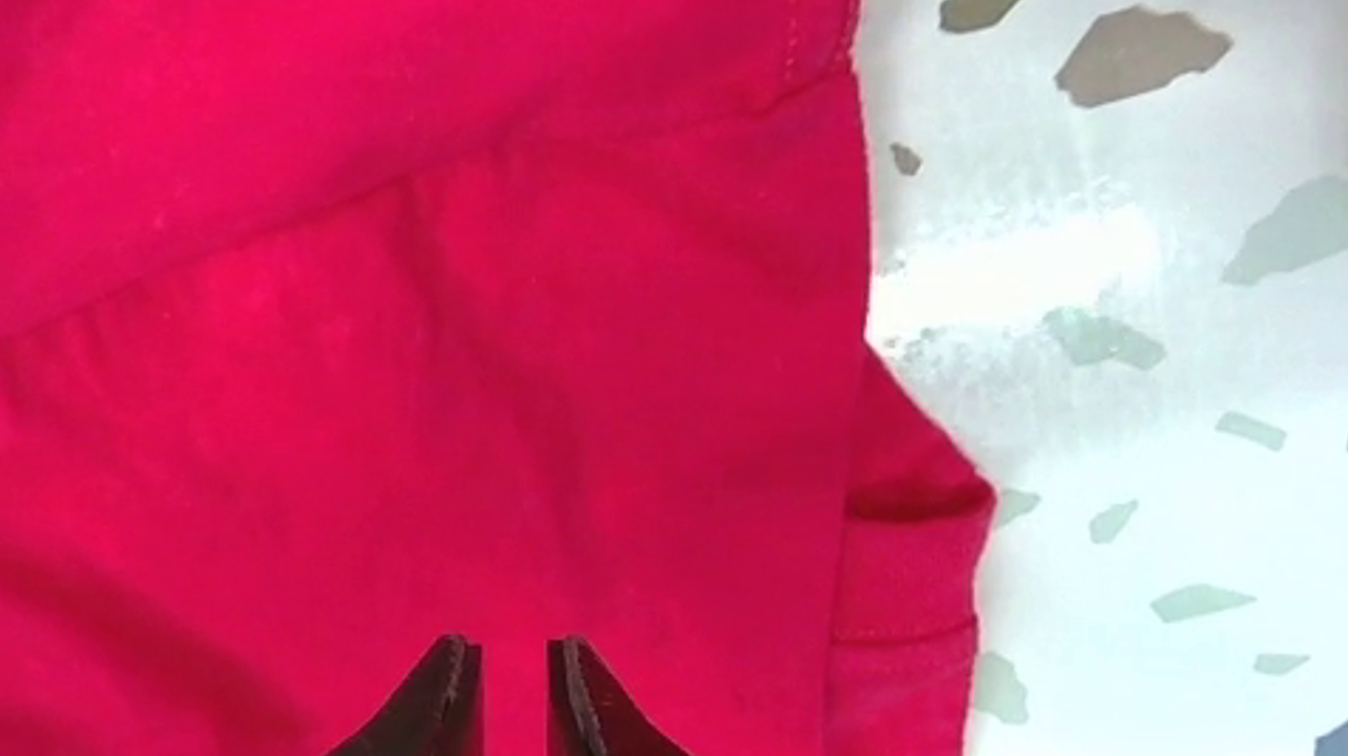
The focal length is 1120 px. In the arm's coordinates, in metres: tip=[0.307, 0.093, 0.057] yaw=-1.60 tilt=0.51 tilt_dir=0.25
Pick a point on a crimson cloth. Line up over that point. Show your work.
Crimson cloth: pixel (188, 276)
Where the gripper would land: (549, 548)
Offset right in the image ≈ -0.058 m
Offset up in the image ≈ 0.043 m
Image right, in the arm's axes = (cos(yaw), sin(yaw)) = (cos(-1.60), sin(-1.60)) = (-0.029, -1.000)
Image up, in the arm's axes = (-sin(yaw), cos(yaw)) = (1.000, -0.029)
Move = offset right × image right + offset up × image up = -0.058 × (-0.029, -1.000) + 0.043 × (1.000, -0.029) = (0.045, 0.057) m
Goal = tip + move = (0.307, 0.093) + (0.045, 0.057) = (0.352, 0.150) m
Length of the move = √(0.045² + 0.057²) = 0.073 m
Lined up already (within 0.02 m)? 0.073 ≥ 0.02, so no
